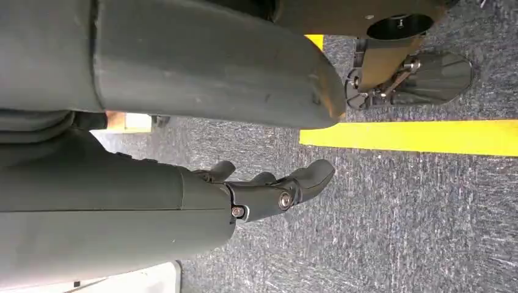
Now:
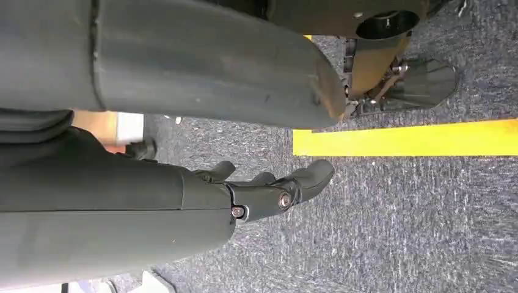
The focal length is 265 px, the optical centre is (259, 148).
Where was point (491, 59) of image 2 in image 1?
[511, 55]
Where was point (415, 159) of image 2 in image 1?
[422, 154]
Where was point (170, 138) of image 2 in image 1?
[178, 120]
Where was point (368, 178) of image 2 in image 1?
[373, 171]
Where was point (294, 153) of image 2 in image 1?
[301, 142]
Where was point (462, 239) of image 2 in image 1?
[463, 237]
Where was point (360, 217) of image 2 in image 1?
[363, 209]
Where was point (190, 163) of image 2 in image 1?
[197, 146]
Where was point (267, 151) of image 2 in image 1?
[274, 138]
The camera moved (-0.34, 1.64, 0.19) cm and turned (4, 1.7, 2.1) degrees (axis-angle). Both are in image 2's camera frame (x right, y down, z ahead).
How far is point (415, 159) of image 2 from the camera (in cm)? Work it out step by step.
Same point in image 1: (422, 154)
Lens distortion: small
Corrected for the turn = (422, 154) rotated by (-4, -1.7, -2.1) degrees = (412, 167)
Shift in y = 167 - 159 = 8 px, too small to triangulate
Depth by eye ≈ 53.9 cm
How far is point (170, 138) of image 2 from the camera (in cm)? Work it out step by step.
Same point in image 1: (178, 120)
Lens distortion: small
Corrected for the turn = (178, 120) rotated by (-4, -1.7, -2.1) degrees = (169, 142)
Shift in y = 142 - 138 = 4 px, too small to triangulate
Depth by eye ≈ 121.8 cm
